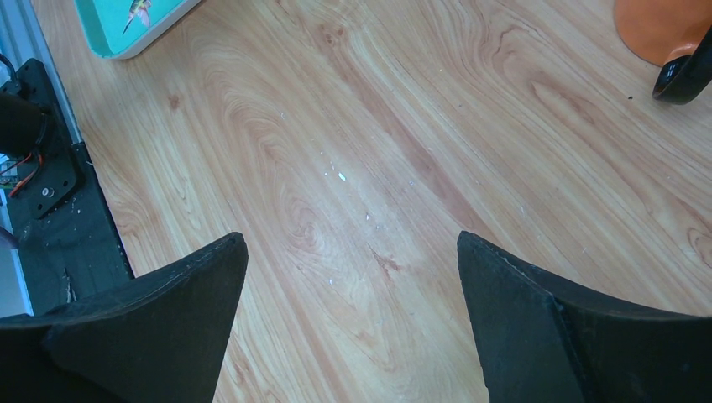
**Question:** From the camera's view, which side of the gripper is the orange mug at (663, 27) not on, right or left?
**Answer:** Left

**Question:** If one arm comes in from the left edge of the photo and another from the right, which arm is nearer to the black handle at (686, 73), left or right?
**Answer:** Right

